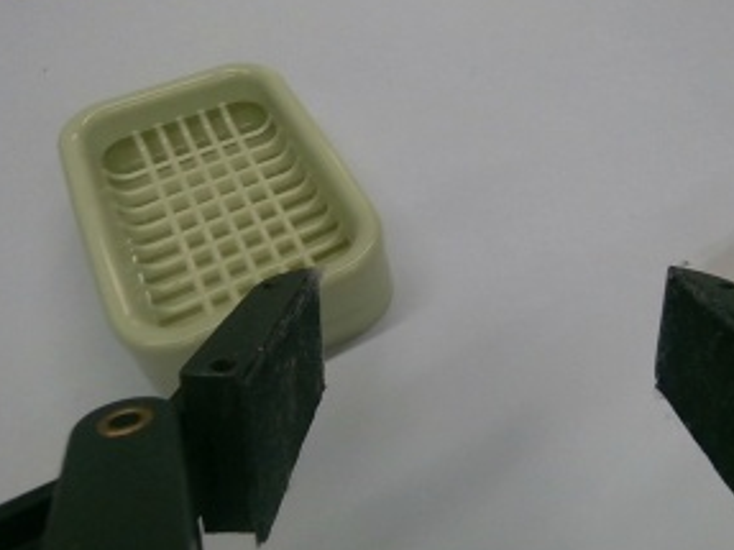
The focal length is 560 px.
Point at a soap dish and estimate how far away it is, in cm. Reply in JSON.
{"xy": [218, 200], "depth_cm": 20.2}
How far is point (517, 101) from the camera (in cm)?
26.6
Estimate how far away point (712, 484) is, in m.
0.163
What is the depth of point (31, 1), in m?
0.311
